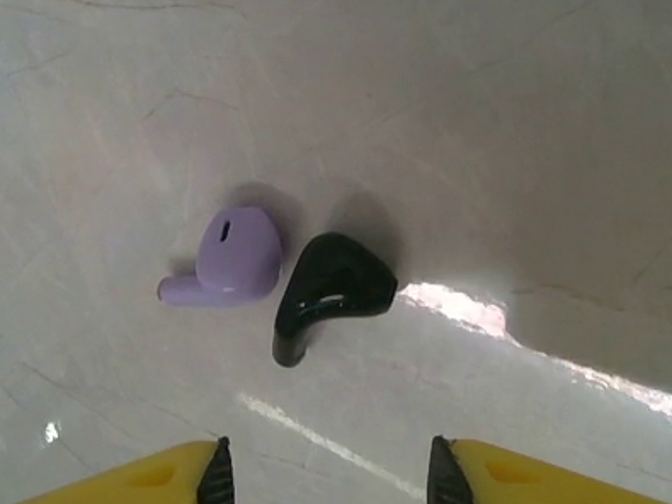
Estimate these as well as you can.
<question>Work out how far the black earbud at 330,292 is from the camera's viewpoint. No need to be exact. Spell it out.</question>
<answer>Eleven centimetres</answer>
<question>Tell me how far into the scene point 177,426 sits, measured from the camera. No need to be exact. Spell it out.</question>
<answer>Fifteen centimetres</answer>
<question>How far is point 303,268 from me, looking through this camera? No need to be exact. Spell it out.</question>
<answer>Eleven centimetres</answer>
